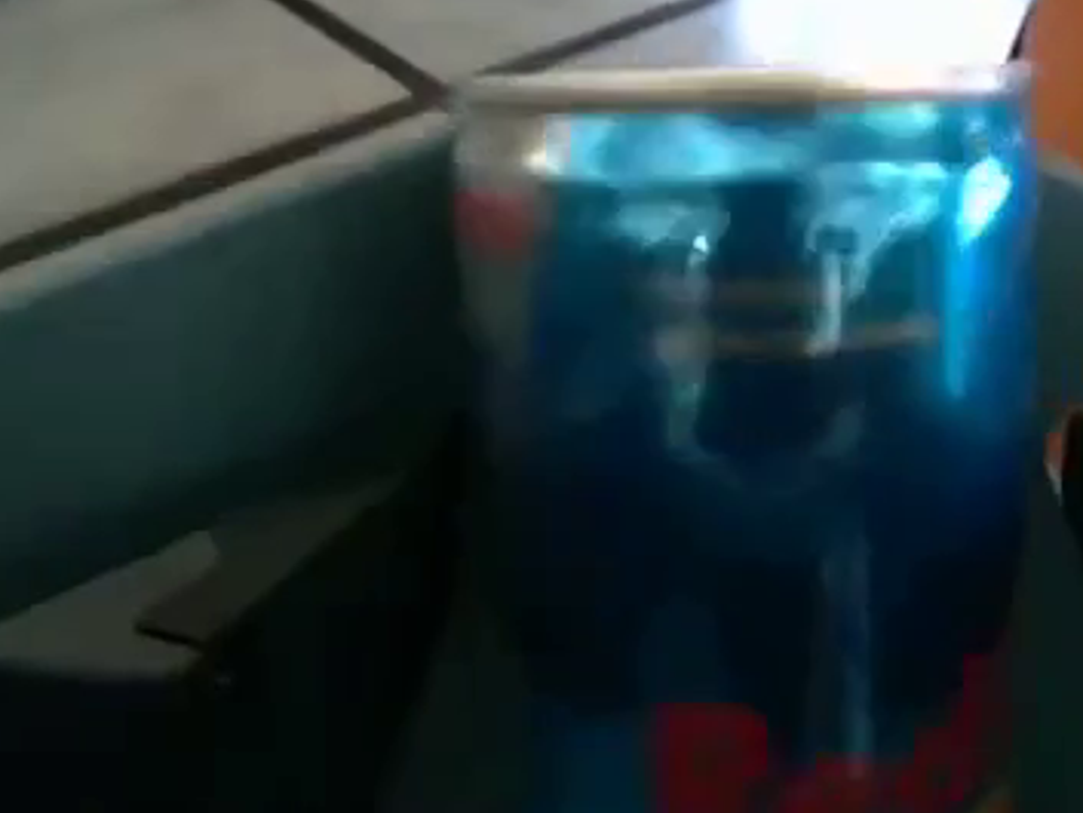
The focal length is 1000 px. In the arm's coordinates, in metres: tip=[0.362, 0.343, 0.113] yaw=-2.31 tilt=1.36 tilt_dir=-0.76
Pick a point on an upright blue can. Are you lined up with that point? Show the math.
Upright blue can: pixel (747, 412)
Going straight down, the gripper lands at: (770, 456)
Gap right in the image ≈ -0.006 m
Gap up in the image ≈ -0.014 m, ignoring height (the point only appears above the landing spot because of the viewpoint)
Image right, in the arm's axes = (cos(yaw), sin(yaw)) = (cos(-2.31), sin(-2.31)) = (-0.674, -0.739)
Image up, in the arm's axes = (-sin(yaw), cos(yaw)) = (0.739, -0.674)
Move = gap right × image right + gap up × image up = -0.006 × (-0.674, -0.739) + (-0.014) × (0.739, -0.674) = (-0.006, 0.014) m
New position = tip + move = (0.362, 0.343) + (-0.006, 0.014) = (0.356, 0.357) m
Length of the move = √((-0.006)² + 0.014²) = 0.015 m
Lined up (within 0.02 m)? 0.015 < 0.02, so yes
